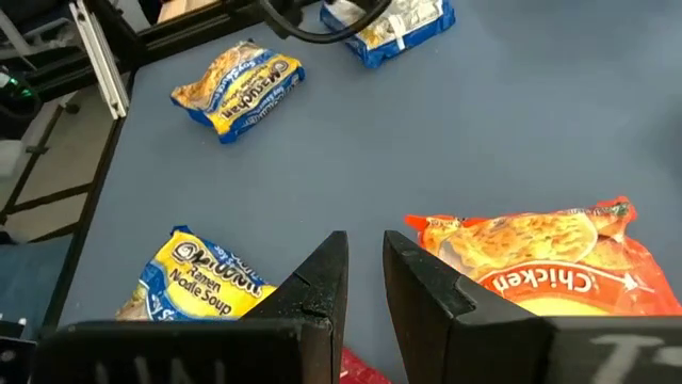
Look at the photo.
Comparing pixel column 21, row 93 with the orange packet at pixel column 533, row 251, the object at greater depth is pixel column 21, row 93.
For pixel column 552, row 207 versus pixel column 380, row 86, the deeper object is pixel column 380, row 86.
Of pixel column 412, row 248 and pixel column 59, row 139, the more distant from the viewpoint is pixel column 59, row 139.
